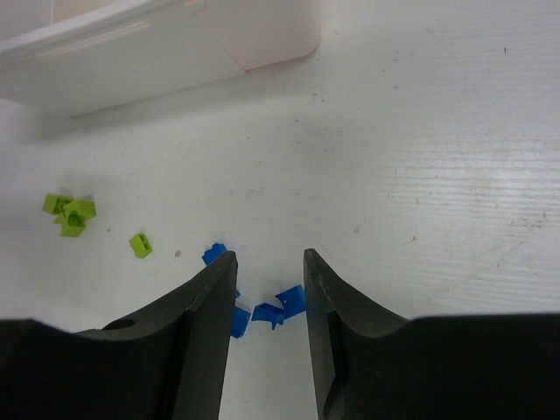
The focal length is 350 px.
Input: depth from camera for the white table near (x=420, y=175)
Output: 20.0 centimeters.
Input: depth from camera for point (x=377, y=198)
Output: 20.7 centimeters.
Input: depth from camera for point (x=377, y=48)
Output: 21.7 centimeters.
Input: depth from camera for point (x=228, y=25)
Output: 18.7 centimeters.
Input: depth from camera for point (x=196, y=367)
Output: 7.8 centimeters.
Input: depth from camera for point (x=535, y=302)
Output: 17.3 centimeters.
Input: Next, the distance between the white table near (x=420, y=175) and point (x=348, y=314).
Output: 14.5 centimeters.
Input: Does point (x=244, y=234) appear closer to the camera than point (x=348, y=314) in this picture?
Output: No.
